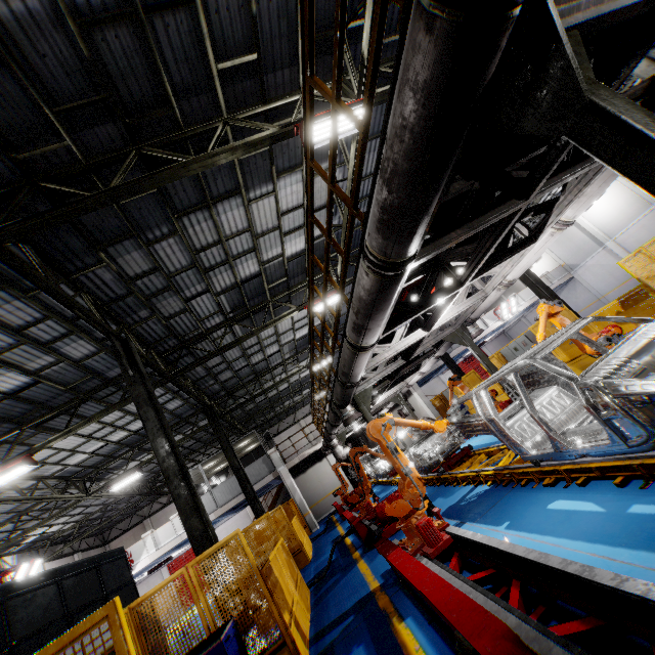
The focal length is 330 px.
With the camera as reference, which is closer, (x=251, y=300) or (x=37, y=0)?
(x=37, y=0)

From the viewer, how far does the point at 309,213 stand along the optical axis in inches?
205

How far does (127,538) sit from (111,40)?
3620 cm

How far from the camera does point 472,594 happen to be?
131 inches

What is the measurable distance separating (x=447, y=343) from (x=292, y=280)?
665 cm

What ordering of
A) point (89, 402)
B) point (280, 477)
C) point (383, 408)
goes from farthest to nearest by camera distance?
point (280, 477)
point (383, 408)
point (89, 402)

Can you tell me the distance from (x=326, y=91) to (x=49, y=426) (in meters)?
15.0

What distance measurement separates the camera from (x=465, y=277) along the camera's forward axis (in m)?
5.88

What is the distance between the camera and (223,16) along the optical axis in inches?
224

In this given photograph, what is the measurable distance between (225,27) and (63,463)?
59.5 ft

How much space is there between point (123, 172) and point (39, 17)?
83.8 inches

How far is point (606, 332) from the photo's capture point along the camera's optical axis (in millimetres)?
7293

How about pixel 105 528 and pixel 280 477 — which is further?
pixel 105 528

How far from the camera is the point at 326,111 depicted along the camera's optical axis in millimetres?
6688

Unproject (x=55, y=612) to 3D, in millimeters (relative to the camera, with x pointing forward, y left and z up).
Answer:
(9484, 7869, -8254)

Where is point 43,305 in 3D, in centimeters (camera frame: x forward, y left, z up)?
(814, 706, 55)

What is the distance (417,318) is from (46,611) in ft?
43.0

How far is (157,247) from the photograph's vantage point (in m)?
8.66

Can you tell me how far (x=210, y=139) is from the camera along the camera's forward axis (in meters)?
7.23

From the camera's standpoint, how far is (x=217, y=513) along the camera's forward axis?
1984 cm

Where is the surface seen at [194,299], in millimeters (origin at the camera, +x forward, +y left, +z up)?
(11195, 4531, 962)

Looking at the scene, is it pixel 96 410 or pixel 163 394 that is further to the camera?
pixel 163 394

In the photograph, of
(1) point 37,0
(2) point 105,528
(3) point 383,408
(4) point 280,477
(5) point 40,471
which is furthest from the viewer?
(2) point 105,528
